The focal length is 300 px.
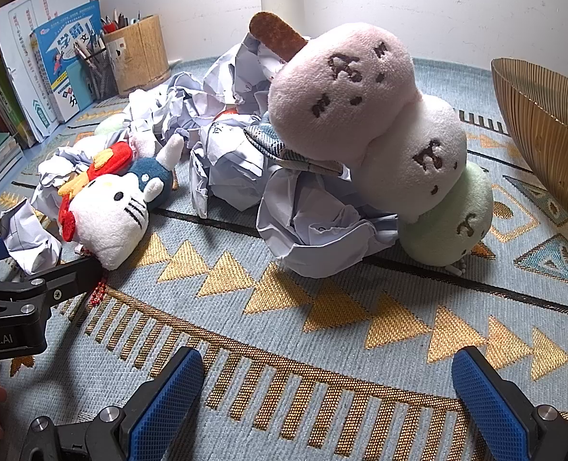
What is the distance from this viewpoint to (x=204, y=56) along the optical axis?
408 millimetres

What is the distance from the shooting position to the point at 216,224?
16.6cm

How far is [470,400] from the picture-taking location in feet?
0.25

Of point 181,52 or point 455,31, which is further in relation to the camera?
point 181,52

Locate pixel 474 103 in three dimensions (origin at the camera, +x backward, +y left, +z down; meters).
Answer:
(-0.259, -0.205, -0.153)

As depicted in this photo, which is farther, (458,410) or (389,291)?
(389,291)

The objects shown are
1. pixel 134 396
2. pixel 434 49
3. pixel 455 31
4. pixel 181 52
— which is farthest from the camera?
pixel 181 52

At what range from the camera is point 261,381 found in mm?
104

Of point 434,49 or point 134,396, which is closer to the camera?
point 134,396

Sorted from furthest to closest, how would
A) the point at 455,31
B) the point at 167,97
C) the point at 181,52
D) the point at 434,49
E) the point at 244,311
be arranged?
the point at 181,52 > the point at 434,49 > the point at 455,31 > the point at 167,97 > the point at 244,311

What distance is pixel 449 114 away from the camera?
8.7cm

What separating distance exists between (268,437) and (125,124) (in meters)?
0.27

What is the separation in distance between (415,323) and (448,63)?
0.33 metres

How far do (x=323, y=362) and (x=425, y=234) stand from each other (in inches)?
2.64

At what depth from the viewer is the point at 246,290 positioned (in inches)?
5.28

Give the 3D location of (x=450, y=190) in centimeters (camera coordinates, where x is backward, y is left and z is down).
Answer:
(-9.8, -6.2, -1.7)

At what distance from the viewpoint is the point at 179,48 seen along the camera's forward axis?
40.9 centimetres

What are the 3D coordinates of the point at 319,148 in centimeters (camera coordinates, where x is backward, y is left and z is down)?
(-9.1, -1.1, -2.6)

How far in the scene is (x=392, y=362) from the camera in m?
0.10

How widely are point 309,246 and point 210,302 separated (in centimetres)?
5.9

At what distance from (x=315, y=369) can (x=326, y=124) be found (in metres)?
0.09

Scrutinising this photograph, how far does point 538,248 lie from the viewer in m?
0.13

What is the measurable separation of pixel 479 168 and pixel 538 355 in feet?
0.30
